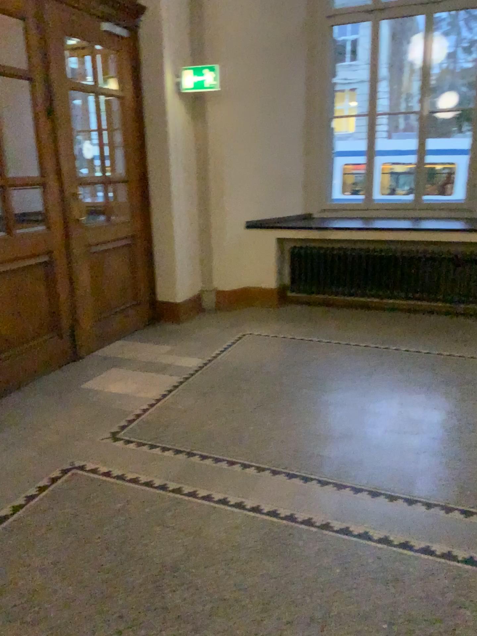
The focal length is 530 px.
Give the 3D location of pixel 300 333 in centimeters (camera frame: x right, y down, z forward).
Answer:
(57, 20, 477)

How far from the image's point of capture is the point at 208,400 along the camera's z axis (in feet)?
11.4

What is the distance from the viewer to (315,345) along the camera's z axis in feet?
14.6

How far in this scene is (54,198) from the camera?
3.91 m

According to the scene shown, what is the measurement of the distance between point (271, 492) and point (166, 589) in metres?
0.72

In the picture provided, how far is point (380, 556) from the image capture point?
2.05 meters

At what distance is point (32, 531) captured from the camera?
222cm

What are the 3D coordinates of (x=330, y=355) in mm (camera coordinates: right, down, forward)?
(749, 356, 4230)

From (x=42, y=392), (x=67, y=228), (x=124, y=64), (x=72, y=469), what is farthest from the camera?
(x=124, y=64)

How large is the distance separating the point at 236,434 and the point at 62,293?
1913 mm

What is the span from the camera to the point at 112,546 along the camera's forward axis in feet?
6.98

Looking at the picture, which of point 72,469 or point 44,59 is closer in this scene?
point 72,469

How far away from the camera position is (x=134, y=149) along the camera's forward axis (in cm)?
479

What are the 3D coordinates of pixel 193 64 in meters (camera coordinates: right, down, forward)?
(-0.41, -2.32, 4.95)

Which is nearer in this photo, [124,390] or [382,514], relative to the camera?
[382,514]

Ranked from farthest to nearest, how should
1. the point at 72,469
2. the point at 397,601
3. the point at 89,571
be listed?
the point at 72,469 → the point at 89,571 → the point at 397,601

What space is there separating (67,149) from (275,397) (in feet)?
7.92

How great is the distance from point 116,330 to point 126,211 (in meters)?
1.09

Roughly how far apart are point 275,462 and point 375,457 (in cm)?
52

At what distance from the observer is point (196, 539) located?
217 cm

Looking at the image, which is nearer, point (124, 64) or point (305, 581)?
point (305, 581)

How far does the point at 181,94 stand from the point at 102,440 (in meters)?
3.42

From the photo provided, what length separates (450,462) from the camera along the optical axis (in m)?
2.69
